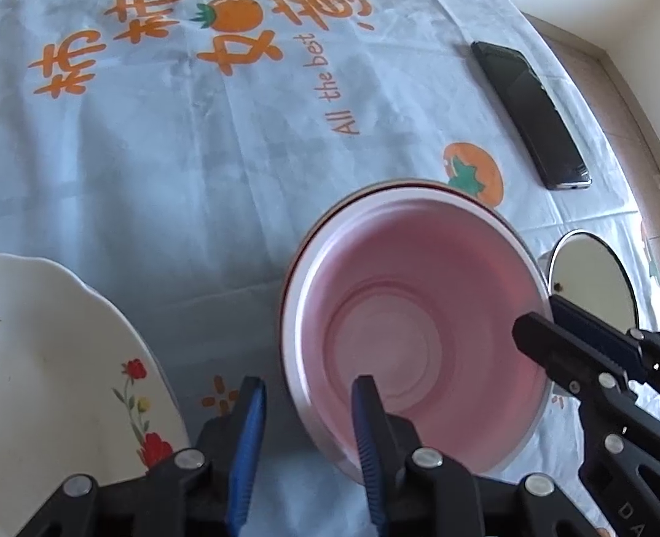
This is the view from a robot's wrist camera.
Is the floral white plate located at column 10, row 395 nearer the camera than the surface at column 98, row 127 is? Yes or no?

Yes.

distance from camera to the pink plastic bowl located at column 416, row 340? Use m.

0.175

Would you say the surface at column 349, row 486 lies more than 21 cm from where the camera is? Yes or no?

No.

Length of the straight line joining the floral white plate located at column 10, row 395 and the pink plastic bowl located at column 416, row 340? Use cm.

20.0

